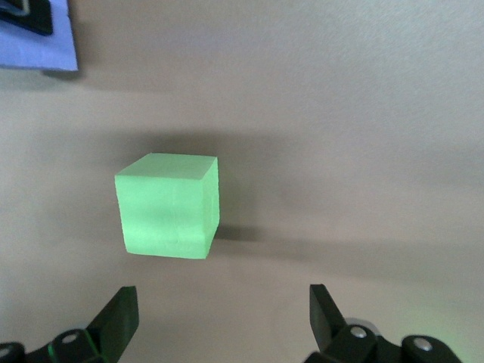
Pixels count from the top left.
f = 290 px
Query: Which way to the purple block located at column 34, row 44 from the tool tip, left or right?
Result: Left.
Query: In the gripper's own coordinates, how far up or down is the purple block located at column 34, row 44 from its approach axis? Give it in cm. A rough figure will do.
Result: 14cm up.
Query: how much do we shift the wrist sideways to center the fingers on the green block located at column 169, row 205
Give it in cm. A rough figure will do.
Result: 4cm left.
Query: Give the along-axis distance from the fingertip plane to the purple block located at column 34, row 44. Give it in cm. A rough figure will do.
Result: Approximately 4cm.
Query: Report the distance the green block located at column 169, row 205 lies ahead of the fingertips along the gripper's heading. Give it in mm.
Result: Approximately 29mm.
